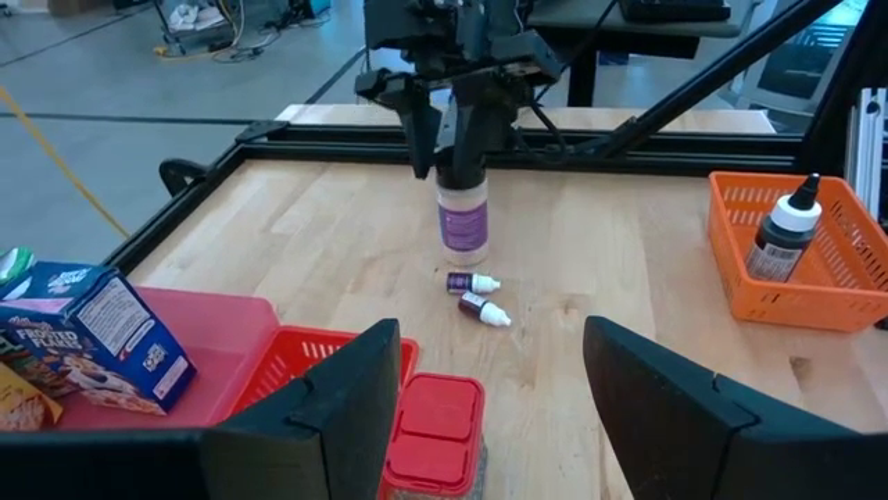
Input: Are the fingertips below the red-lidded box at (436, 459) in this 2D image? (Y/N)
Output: N
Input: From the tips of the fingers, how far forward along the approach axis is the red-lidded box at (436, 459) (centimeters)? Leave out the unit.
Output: 8.3
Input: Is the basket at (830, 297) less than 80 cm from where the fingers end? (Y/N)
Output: Y
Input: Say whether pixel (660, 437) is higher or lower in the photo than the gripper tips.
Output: lower
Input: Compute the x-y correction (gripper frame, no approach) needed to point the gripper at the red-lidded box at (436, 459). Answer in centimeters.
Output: left by 1.6, down by 12.1
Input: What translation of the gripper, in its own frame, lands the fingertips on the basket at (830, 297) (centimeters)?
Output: right by 27.0, down by 8.6, forward by 20.0
